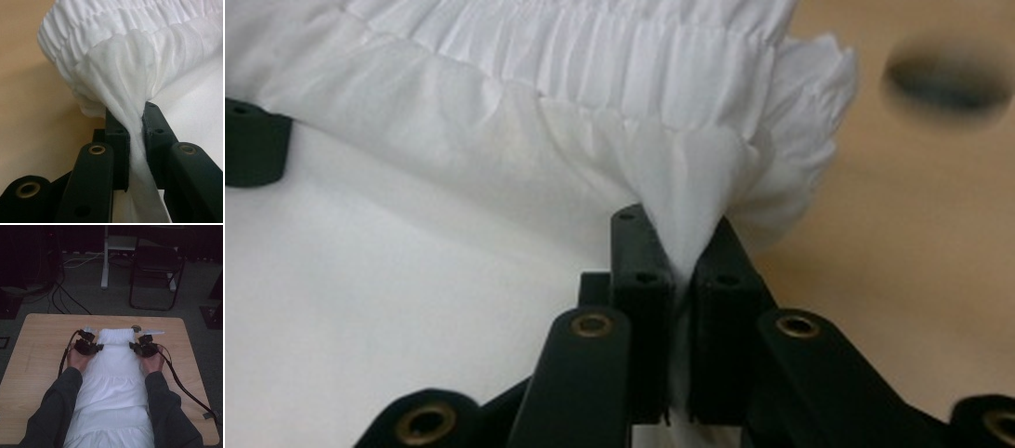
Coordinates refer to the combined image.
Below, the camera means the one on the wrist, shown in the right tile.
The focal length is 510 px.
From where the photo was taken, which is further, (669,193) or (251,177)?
(251,177)

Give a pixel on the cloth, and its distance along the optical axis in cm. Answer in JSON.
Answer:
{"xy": [588, 51], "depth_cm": 11.7}

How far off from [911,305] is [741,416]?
115 millimetres

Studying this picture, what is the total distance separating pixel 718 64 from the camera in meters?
0.107

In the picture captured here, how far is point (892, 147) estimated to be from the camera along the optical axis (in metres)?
0.200

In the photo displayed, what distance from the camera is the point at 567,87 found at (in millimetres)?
116

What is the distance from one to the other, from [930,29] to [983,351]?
153 mm

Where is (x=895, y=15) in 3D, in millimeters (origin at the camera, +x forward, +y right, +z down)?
(240, 131, -100)

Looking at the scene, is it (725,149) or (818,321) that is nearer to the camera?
(818,321)

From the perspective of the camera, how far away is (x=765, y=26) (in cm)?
11.4

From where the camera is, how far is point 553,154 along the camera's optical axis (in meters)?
0.110

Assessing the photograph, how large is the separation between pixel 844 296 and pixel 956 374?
1.50 inches

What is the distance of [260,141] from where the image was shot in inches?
4.64

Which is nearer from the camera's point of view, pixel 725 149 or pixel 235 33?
pixel 725 149

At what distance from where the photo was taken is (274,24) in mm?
128

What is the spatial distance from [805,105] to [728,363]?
0.205 feet

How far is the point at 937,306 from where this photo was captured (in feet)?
0.537

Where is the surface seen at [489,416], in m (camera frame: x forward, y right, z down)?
(0.061, -0.016, 0.023)
